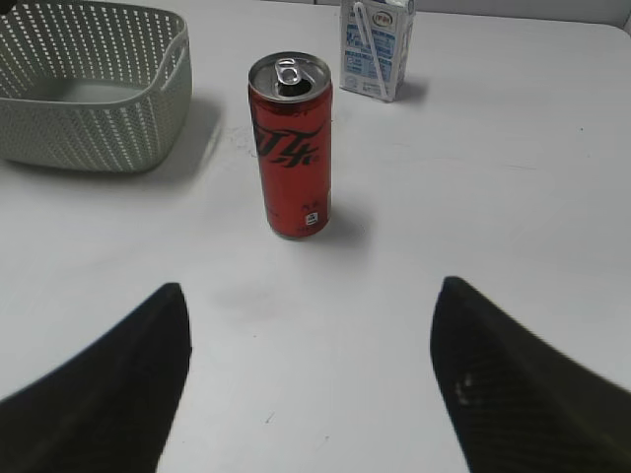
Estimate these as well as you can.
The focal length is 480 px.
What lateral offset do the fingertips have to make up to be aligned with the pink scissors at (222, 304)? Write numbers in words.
Not in the image.
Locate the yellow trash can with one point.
No yellow trash can visible.
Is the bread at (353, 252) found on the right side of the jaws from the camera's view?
Not in the image.
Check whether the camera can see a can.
Yes.
